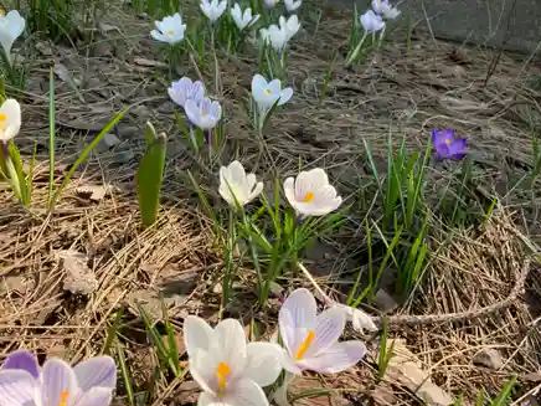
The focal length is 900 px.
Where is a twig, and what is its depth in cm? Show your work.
Pixel: (439, 318)
Edges: (328, 303), (516, 298)
Apparent size = √((516 - 328)² + (303 - 298)²) = 188 px
Real size ≈ 14.4 cm
Distance from the camera = focal length × real size / apparent size = 900 × 14.4 / 188 = 68.9 cm
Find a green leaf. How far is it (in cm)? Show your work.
Pixel: (152, 175)
Edges: (147, 225), (152, 124)
Apparent size = √((152 - 147)² + (225 - 124)²) = 101 px
Real size ≈ 7.3 cm
Distance from the camera = focal length × real size / apparent size = 900 × 7.3 / 101 = 65.0 cm
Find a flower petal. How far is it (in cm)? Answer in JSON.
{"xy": [56, 387], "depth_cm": 46.6}
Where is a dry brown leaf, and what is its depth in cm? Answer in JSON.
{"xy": [415, 376], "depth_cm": 61.2}
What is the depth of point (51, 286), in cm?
62.2
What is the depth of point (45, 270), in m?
0.64
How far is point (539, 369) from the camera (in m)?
0.65
